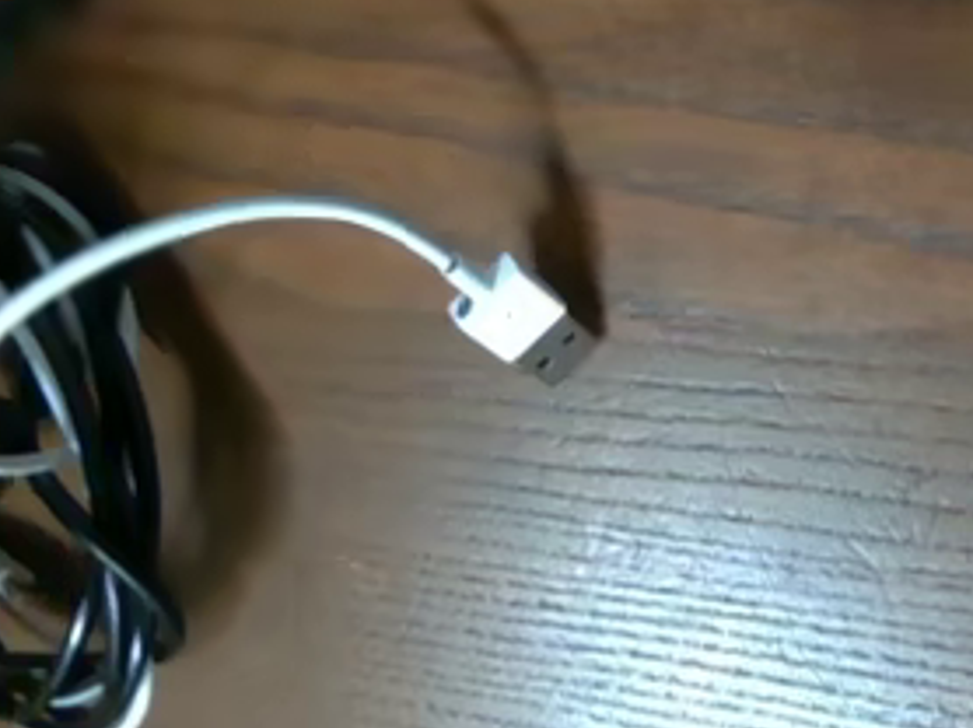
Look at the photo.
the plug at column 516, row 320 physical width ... 1.4 centimeters
